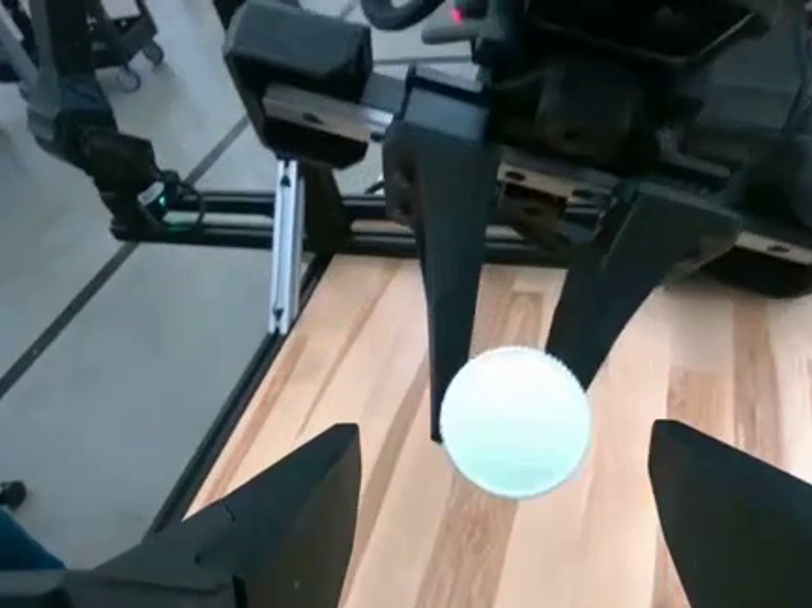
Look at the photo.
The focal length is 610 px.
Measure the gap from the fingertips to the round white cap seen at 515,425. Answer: 0.004 m.
